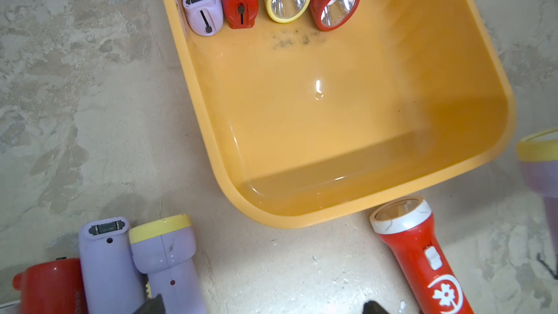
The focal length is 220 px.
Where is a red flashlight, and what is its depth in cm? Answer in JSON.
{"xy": [242, 17], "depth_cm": 21.8}
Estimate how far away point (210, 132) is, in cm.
14.2
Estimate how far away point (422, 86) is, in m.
0.235
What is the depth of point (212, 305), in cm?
19.1
